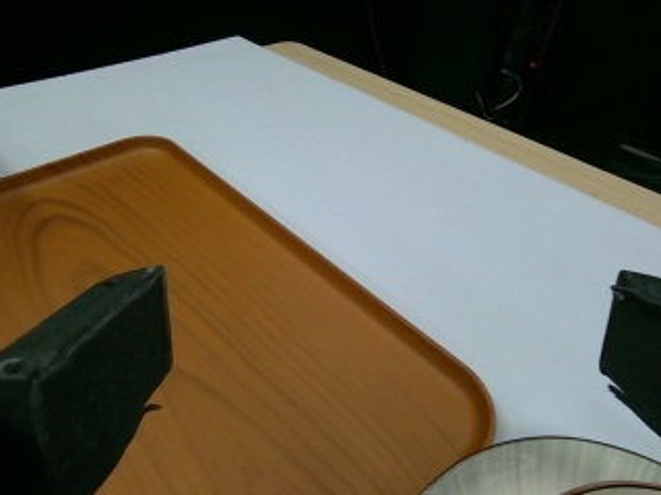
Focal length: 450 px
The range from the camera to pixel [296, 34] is 48.3 inches.
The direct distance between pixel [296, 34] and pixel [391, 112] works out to 34.2 inches.
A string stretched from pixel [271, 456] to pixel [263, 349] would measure 2.4 inches.
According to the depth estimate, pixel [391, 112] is 19.4 inches from the camera.
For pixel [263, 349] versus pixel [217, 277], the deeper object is pixel [217, 277].
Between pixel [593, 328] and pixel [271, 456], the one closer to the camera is pixel [271, 456].
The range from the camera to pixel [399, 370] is 9.8 inches.
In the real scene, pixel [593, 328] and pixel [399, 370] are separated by 5.2 inches, point to point.
